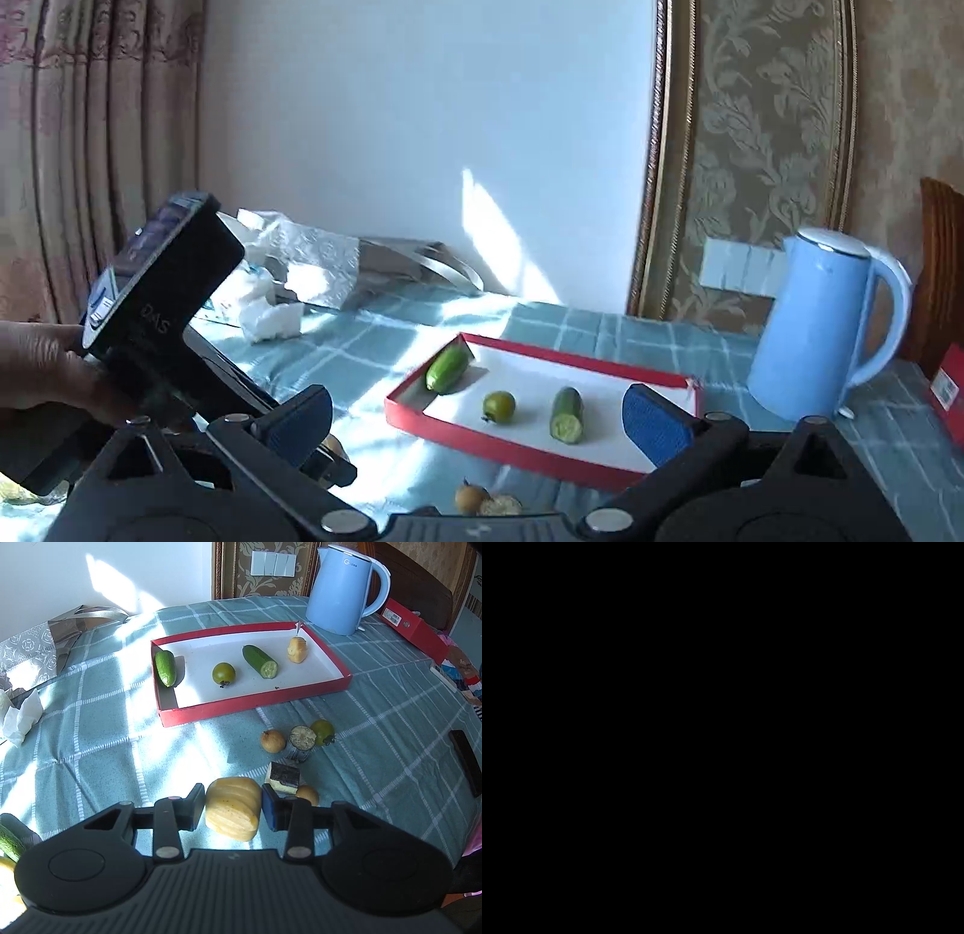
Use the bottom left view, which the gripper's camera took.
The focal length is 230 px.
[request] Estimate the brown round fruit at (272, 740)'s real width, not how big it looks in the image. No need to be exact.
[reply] Just about 29 mm.
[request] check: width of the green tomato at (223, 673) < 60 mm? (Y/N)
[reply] Y.
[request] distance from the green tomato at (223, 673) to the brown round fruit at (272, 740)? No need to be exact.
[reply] 126 mm
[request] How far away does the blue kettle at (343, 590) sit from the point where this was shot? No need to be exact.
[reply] Its depth is about 411 mm.
